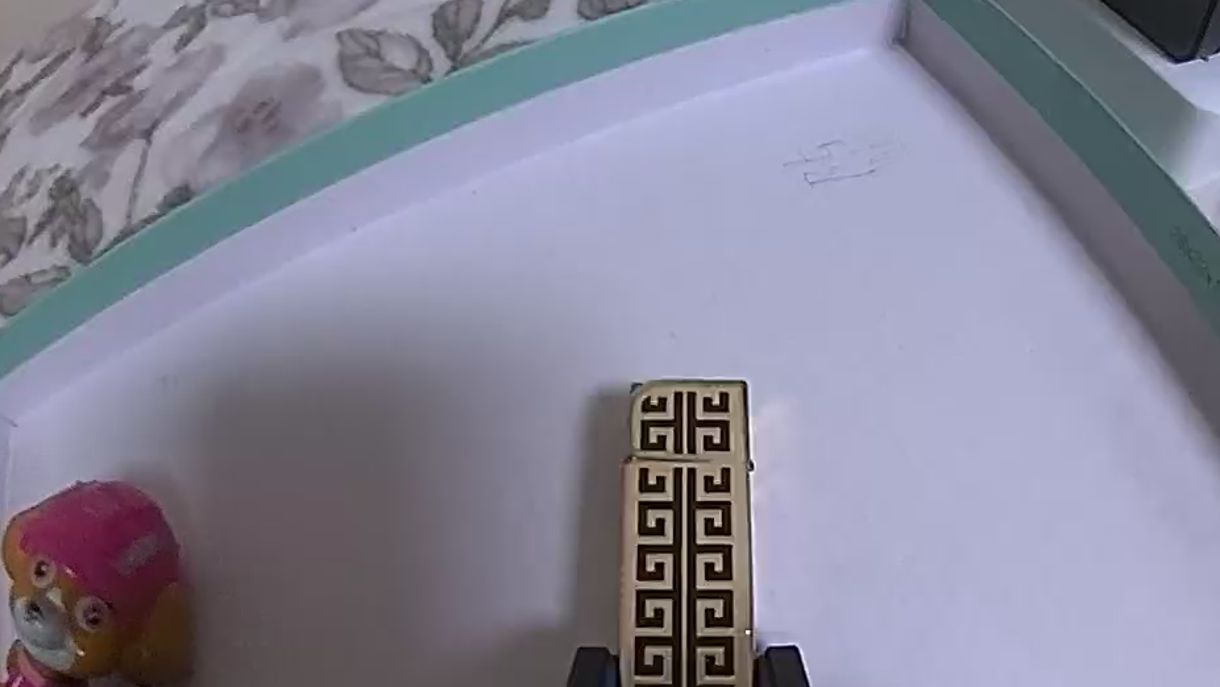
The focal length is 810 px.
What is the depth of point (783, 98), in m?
0.189
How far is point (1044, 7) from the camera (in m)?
0.175
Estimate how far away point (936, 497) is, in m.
0.141
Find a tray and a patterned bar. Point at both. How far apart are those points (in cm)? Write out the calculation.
Tray: pixel (1082, 545), depth: about 13.4 cm
Patterned bar: pixel (687, 634), depth: about 12.0 cm
Gap across the image: about 7.3 cm
Depth gap = 13.4 - 12.0 = 1.4 cm
Distance = sqrt(gap across the image^2 + depth gap^2) = sqrt(7.3^2 + 1.4^2) = 7.4 cm
